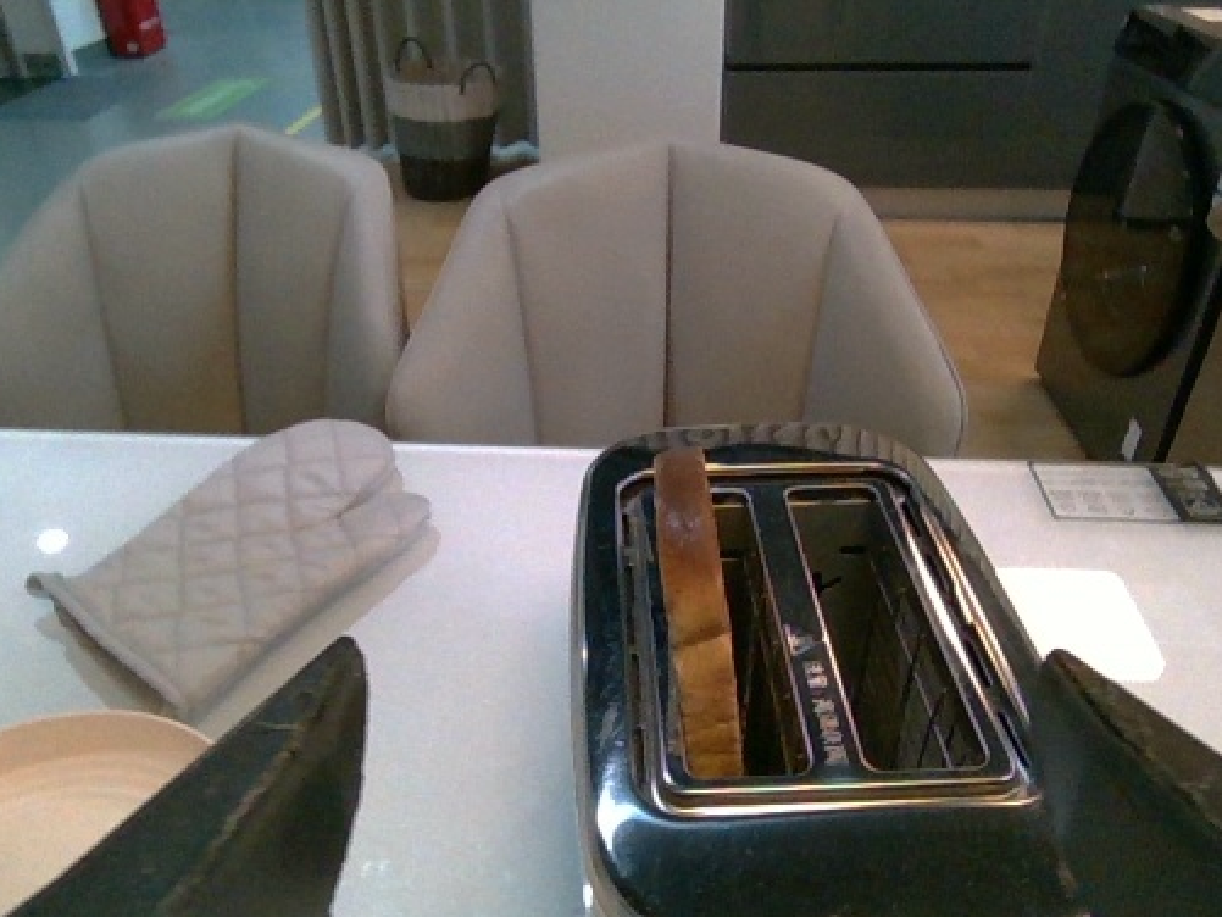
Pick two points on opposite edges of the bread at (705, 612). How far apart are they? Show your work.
Actual span ≈ 2.0 cm
Edge pixels: (667, 616), (727, 610)
Span in pixels = √((727 - 667)² + (616 - 610)²) = 60 px
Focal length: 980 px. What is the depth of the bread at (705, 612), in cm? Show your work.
Depth = focal length × actual span / span in pixels = 980 × 2.0 / 60 = 32.7 cm
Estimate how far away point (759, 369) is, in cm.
92.0
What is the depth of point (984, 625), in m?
0.338
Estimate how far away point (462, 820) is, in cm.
49.4
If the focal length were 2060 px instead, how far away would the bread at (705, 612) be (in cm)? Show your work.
Depth = focal length × actual span / span in pixels = 2060 × 2.0 / 60 = 68.7 cm
